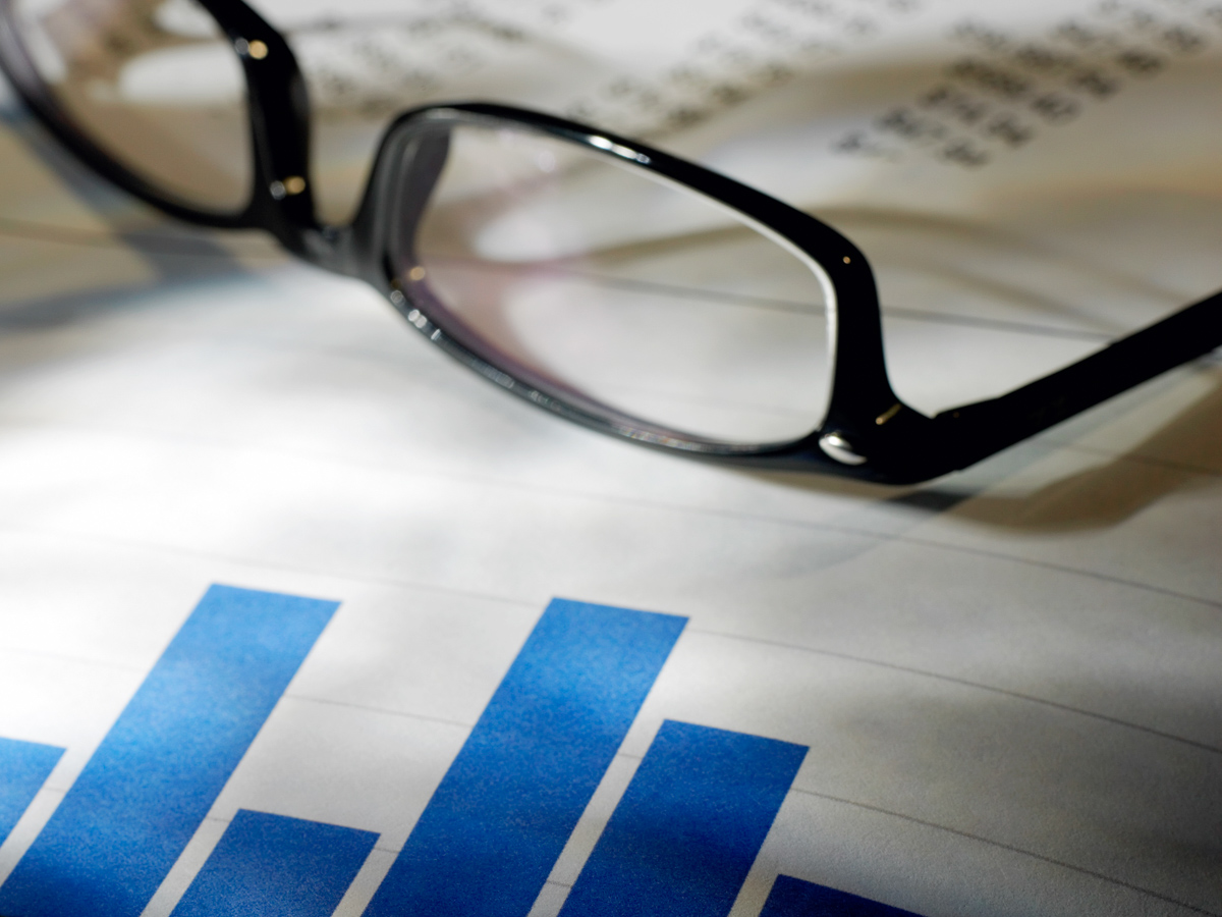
Need the farther of the point at (1155, 449) and the eyeglass lens seen at (621, 289) from the camera. The eyeglass lens seen at (621, 289)
What's the camera depth reading for the point at (97, 648)? 16.6 centimetres
How far does the camera sit from the point at (100, 742)? 15.8 centimetres
depth of the point at (865, 564) 16.2 centimetres
